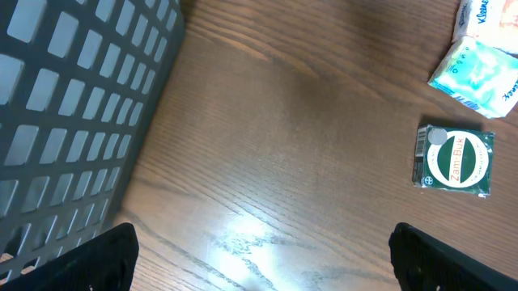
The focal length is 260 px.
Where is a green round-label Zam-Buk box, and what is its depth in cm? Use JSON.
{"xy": [454, 150], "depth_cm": 25.7}
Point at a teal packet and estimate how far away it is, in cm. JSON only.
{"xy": [475, 75], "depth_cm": 25.5}
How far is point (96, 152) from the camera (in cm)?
22.7
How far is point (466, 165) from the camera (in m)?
0.26
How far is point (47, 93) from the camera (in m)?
0.16
